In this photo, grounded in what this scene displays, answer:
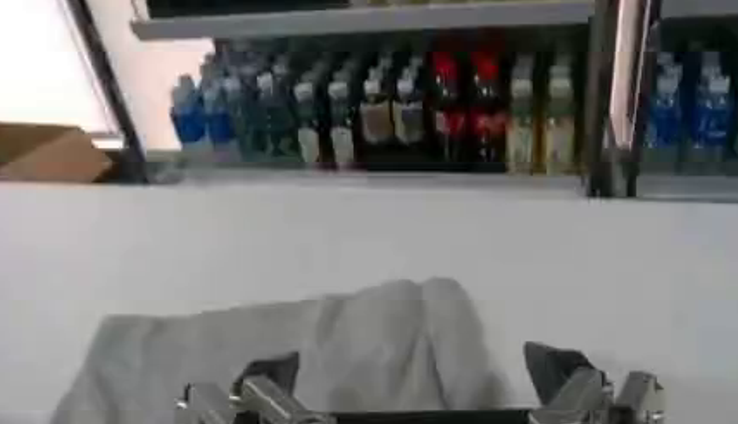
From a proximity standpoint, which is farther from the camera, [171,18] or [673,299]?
[171,18]

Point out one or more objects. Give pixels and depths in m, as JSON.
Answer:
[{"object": "sleeve", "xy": [347, 355], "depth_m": 0.250}]

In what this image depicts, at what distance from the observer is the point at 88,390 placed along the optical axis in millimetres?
253

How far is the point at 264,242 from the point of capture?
33.6 cm

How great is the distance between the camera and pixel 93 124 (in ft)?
7.240

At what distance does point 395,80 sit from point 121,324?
0.961 m

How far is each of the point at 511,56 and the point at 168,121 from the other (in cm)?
135.8

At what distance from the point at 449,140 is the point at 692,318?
918 mm

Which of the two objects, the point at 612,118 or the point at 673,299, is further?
the point at 612,118

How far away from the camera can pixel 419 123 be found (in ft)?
3.758

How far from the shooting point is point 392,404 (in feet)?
0.731

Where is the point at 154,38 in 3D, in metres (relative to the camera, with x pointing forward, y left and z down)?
(1.221, 0.442, -0.356)

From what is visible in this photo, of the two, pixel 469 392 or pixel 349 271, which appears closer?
pixel 469 392

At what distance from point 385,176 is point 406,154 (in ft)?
0.207

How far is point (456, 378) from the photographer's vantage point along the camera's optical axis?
23.0 cm

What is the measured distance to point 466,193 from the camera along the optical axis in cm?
34.9

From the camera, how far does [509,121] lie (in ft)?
3.569

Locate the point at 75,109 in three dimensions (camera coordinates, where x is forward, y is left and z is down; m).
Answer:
(2.187, 1.085, -0.377)
